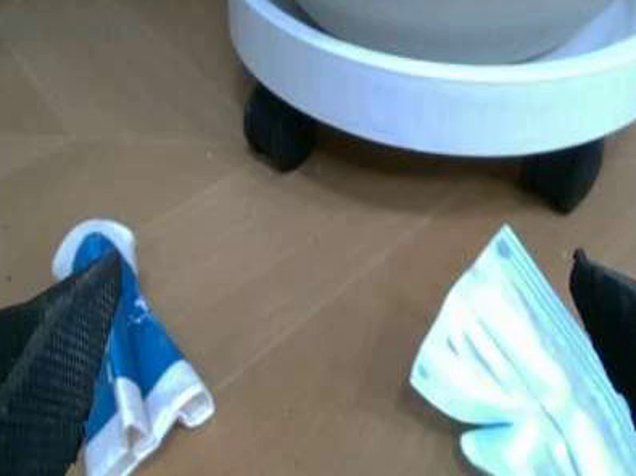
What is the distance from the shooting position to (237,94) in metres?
0.535

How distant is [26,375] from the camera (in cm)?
7.9

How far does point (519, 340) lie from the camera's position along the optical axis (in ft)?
0.975

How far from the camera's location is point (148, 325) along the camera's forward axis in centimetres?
30.9

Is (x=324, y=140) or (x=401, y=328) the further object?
(x=324, y=140)

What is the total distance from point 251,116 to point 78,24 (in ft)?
1.095

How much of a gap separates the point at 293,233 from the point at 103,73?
0.302 metres

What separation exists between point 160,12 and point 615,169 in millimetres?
528

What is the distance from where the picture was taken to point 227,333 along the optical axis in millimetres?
349

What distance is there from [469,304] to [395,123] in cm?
10.9

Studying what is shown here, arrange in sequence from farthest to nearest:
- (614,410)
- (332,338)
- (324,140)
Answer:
(324,140), (332,338), (614,410)

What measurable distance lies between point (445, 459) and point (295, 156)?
232 mm

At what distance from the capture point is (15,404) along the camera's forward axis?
76mm

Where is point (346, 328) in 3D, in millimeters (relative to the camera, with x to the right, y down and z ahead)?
(19, 46, 352)

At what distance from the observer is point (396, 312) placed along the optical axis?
1.182 ft

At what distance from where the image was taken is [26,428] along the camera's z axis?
79 millimetres

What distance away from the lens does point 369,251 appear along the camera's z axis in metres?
0.397

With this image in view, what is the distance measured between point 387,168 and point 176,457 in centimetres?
26.0

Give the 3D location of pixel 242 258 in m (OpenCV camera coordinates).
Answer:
(-0.058, 0.012, 0.391)

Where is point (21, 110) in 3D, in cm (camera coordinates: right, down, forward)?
(-30.7, -9.9, 52.2)

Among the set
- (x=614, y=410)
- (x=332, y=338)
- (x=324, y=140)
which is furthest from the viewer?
(x=324, y=140)

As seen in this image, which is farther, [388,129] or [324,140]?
[324,140]
